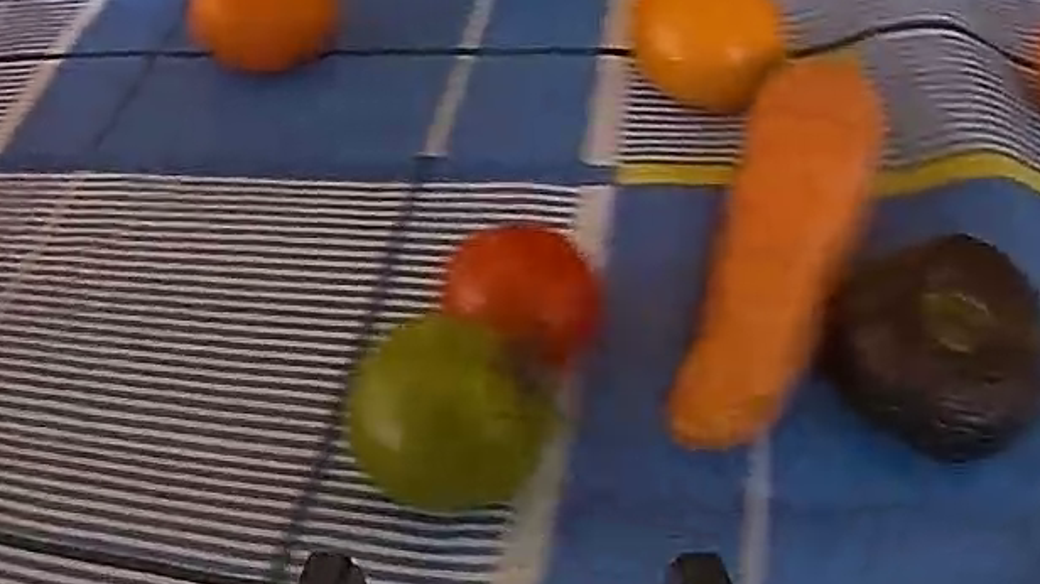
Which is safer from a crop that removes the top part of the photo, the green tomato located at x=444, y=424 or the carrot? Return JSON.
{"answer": "the green tomato"}
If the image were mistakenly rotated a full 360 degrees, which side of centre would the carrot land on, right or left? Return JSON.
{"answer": "right"}
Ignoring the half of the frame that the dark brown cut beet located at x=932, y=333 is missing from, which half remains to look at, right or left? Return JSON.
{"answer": "right"}
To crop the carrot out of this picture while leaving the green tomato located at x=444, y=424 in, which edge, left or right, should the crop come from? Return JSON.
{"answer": "right"}
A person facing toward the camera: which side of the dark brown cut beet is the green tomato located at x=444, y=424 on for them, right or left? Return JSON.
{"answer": "right"}
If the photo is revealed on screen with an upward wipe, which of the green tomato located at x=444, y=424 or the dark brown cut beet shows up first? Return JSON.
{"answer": "the green tomato"}
